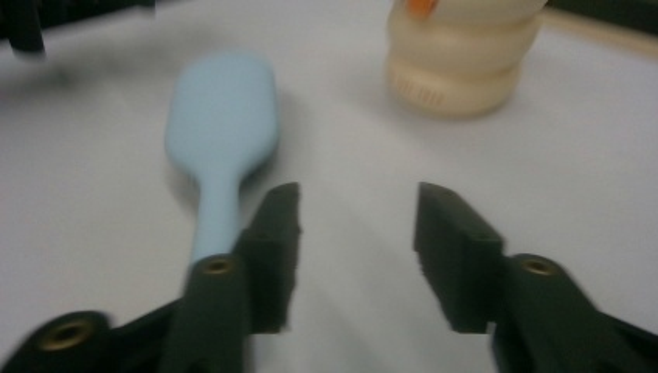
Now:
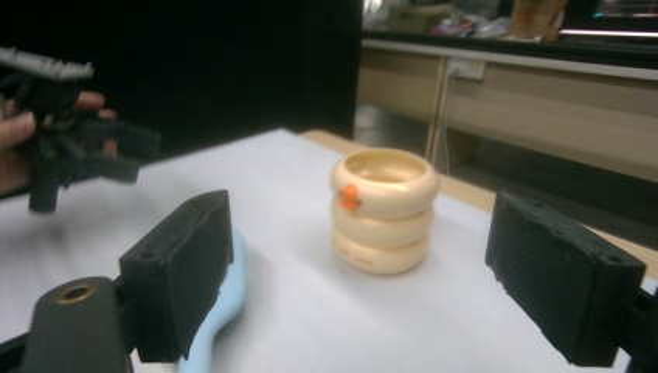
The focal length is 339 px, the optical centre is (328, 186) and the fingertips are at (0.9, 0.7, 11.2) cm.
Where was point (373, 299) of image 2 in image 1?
[438, 147]
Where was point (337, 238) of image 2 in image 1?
[395, 69]
